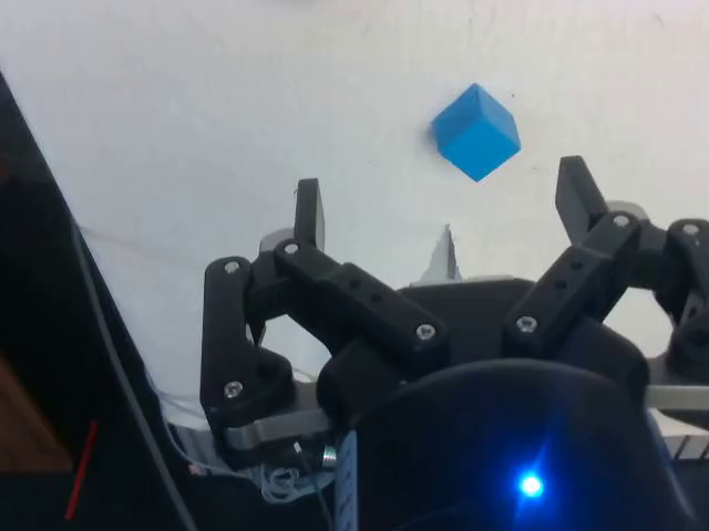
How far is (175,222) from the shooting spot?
678mm

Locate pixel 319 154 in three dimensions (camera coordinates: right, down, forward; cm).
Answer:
(-3.4, -11.3, 61.9)

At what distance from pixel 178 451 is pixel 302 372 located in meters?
0.31

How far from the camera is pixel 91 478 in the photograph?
1.12 metres

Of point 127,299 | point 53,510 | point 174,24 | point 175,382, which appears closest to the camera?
point 174,24

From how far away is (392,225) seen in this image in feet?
2.24

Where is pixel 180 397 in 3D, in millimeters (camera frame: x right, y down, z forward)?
(-236, 161, 905)

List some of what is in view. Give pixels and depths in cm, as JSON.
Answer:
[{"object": "blue cube", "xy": [476, 131], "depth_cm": 53.9}]

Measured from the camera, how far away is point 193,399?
2.978ft

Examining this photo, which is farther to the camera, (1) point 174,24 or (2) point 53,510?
(2) point 53,510

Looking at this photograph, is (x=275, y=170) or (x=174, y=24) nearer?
(x=174, y=24)

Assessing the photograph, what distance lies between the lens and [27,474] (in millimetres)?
1116

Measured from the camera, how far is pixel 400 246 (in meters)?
0.70

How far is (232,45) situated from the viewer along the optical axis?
542mm

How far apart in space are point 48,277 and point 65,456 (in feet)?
1.03

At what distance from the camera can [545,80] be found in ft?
1.86

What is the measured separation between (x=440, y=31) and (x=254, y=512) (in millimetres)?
855

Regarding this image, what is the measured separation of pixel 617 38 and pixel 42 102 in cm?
47.8
